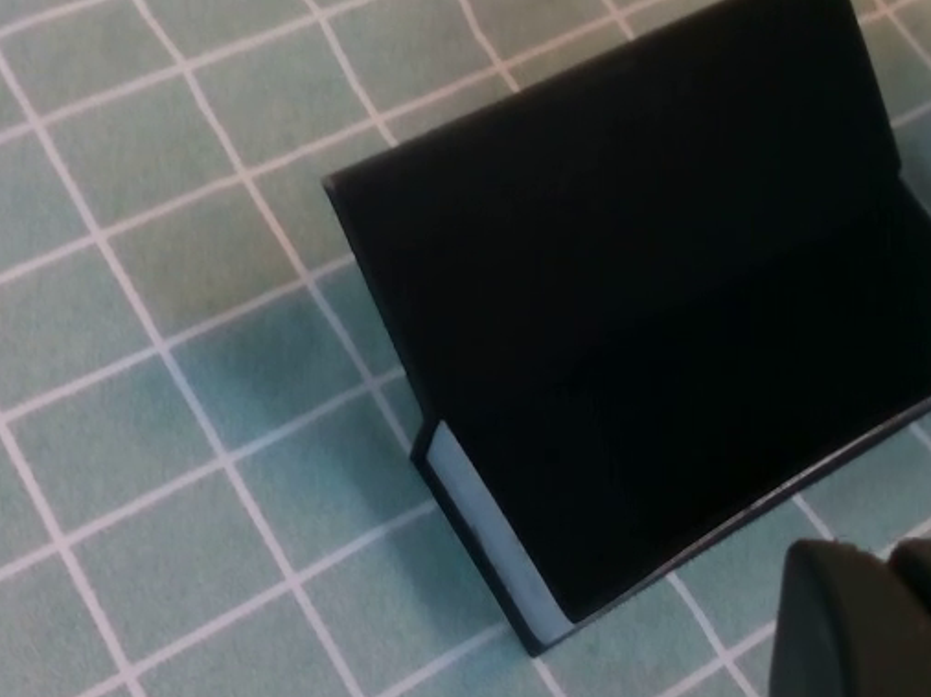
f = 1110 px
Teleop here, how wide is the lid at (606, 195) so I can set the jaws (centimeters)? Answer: Around 6.7 centimeters, I'd say.
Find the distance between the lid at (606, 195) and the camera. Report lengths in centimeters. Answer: Somewhere near 29.0 centimeters.
